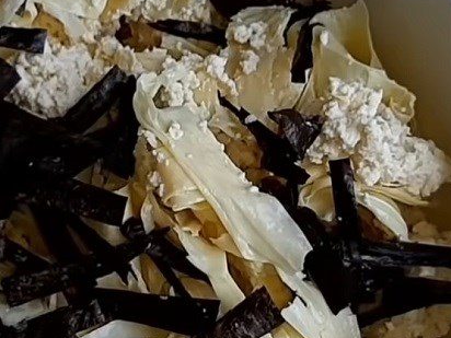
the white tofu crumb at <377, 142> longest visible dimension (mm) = 44
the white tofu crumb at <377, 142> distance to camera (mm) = 479
